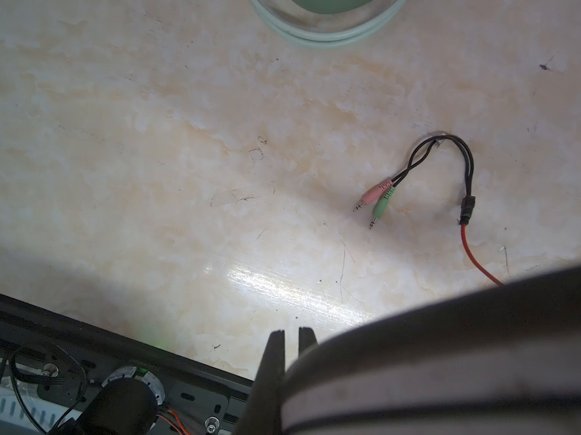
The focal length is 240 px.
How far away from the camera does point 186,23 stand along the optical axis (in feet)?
0.743

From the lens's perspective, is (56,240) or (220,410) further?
(220,410)

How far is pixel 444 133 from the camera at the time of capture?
25.2cm

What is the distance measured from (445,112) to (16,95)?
0.428m

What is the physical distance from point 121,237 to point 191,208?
0.079m

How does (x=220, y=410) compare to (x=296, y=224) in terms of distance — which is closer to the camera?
(x=296, y=224)

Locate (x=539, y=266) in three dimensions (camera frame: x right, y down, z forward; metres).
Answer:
(0.280, 0.051, 0.280)

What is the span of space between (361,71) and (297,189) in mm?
127

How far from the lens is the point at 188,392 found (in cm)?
27.5

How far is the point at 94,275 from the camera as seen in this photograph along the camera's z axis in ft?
0.861

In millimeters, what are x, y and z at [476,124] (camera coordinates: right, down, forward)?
(194, -91, 252)

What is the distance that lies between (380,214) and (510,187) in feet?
0.469

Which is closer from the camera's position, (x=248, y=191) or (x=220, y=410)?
(x=248, y=191)

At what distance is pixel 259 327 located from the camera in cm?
27.8

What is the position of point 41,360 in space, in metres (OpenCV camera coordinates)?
(-0.264, 0.141, 0.262)

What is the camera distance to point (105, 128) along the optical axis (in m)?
0.239

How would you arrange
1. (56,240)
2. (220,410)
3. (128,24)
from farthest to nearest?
(220,410)
(56,240)
(128,24)

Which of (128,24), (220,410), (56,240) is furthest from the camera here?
(220,410)

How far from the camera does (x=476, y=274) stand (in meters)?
0.278

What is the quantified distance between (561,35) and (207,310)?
456 millimetres

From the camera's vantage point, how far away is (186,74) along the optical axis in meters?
0.234

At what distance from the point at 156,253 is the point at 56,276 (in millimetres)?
110

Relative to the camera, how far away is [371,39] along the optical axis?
235 millimetres
